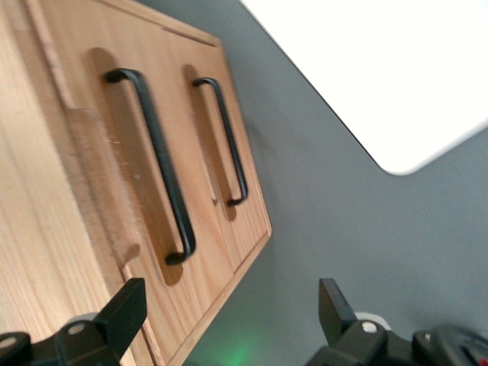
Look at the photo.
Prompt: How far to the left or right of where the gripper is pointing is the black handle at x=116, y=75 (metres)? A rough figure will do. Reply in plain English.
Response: The lateral offset of the black handle at x=116, y=75 from the gripper fingertips is 0.09 metres left.

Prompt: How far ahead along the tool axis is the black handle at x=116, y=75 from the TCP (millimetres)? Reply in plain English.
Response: The gripper's remaining advance to be level with the black handle at x=116, y=75 is 92 millimetres.

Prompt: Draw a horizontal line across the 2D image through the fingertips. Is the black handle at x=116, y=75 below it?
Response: No.

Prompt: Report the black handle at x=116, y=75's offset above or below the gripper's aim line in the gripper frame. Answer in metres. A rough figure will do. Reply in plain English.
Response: The TCP, moving up or down in gripper coordinates to center on the black handle at x=116, y=75, needs to go 0.13 metres up.

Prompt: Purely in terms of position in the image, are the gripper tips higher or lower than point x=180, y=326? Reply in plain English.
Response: The gripper tips are higher in the image.

